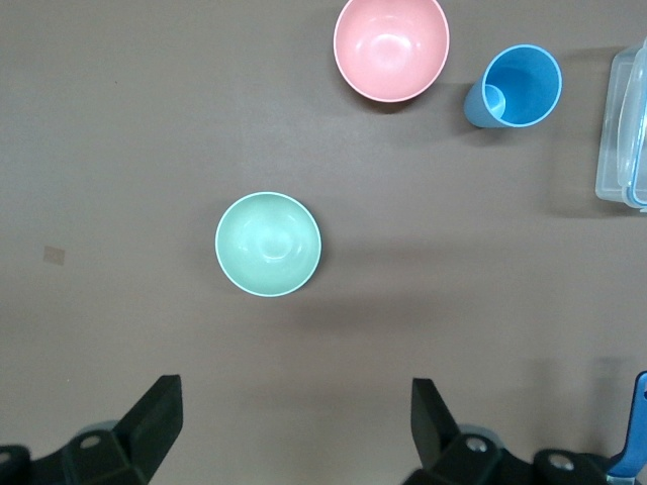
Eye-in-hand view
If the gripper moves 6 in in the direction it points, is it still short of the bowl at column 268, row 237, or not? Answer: Yes.
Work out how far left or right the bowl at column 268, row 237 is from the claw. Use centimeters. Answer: left: 6.4
